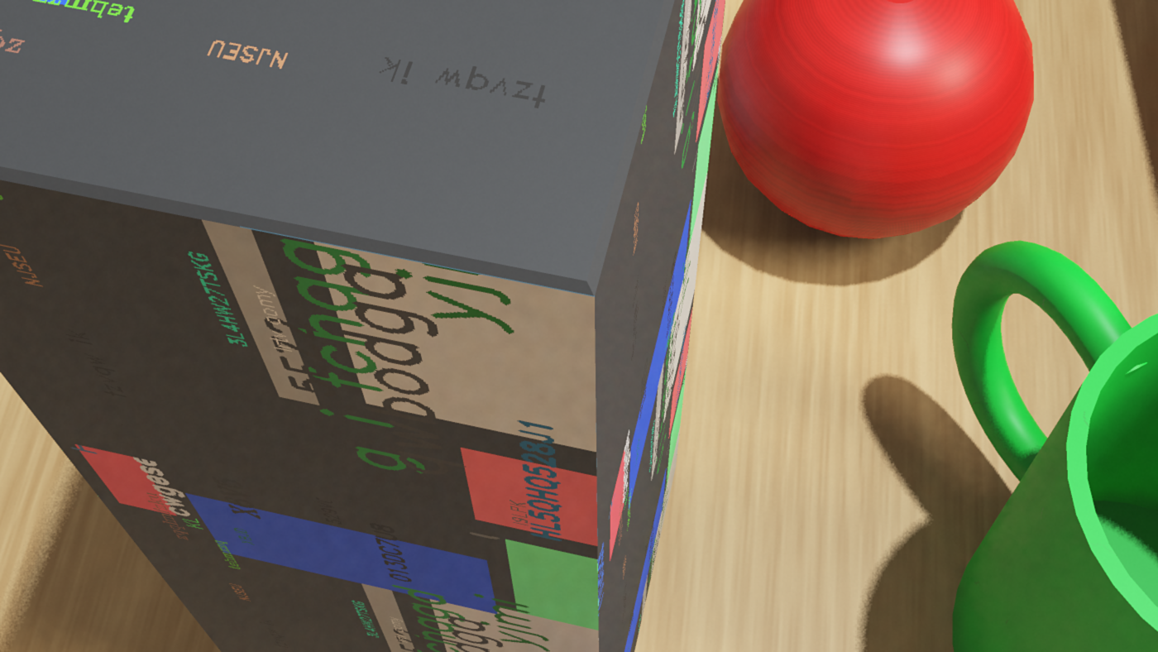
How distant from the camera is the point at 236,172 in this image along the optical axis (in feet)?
0.384

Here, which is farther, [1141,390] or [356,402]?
[1141,390]

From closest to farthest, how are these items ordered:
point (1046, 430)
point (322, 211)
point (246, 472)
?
point (322, 211) → point (246, 472) → point (1046, 430)

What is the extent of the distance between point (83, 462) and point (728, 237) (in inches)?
7.93

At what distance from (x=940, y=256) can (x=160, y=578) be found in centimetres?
19.4

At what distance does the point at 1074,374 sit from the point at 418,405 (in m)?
0.230

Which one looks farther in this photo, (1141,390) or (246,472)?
(1141,390)

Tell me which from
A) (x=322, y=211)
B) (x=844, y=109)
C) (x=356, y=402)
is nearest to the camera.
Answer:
(x=322, y=211)

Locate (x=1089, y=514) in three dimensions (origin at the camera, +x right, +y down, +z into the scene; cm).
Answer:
(7.9, 2.9, 22.1)

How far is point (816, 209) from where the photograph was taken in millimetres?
317

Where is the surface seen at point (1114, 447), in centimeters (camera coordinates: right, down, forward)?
(10.6, 2.4, 28.4)

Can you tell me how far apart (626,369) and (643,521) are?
3.50 inches

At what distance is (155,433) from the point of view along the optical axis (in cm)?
16.1

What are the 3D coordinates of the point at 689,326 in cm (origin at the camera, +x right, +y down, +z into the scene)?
(2.0, 0.0, 25.8)

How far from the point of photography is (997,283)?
0.883ft

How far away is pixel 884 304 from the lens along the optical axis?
0.338 meters

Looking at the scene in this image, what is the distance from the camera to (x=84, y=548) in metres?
0.311

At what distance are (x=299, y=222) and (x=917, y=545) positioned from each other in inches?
8.79

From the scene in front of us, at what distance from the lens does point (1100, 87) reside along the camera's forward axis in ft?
1.211

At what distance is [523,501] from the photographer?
15.3 cm

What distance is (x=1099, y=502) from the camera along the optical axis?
0.309 metres

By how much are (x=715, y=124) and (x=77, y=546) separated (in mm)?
183

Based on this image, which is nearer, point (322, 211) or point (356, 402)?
point (322, 211)
